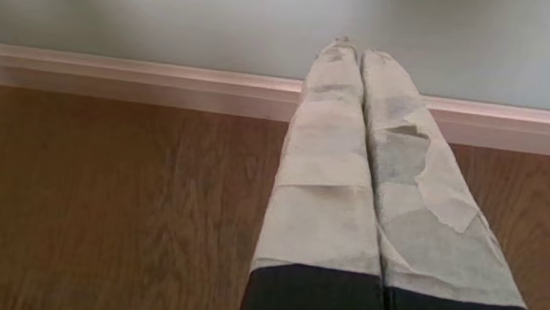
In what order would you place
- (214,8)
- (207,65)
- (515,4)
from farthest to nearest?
(207,65) > (214,8) > (515,4)

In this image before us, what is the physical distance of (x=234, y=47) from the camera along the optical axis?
2.171ft

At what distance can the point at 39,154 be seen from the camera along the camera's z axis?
30.36 inches

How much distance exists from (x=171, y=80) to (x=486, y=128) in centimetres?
38.7

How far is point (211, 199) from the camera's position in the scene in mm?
741

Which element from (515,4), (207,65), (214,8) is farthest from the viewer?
(207,65)

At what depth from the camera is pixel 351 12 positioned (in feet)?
1.855

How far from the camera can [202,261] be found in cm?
71.6

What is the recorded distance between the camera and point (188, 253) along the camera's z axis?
71.9cm

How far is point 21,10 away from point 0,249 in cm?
27.8

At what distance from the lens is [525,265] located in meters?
0.733

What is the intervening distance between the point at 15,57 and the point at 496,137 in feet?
1.976

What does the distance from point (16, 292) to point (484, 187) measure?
569mm

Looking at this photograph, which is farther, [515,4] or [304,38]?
[304,38]

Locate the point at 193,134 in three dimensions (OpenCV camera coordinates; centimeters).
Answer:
(-10.3, -2.8, 77.3)

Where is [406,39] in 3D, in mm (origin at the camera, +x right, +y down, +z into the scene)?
(130, -116, 592)

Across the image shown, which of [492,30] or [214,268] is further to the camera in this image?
[214,268]

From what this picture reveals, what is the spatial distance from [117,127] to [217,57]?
0.180 metres

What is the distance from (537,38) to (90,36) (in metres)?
0.478

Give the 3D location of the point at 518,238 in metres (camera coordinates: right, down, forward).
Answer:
(0.300, 0.102, 0.747)

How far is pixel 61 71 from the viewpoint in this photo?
0.756 metres

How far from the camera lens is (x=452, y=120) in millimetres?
720

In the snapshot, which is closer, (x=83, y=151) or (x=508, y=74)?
(x=508, y=74)
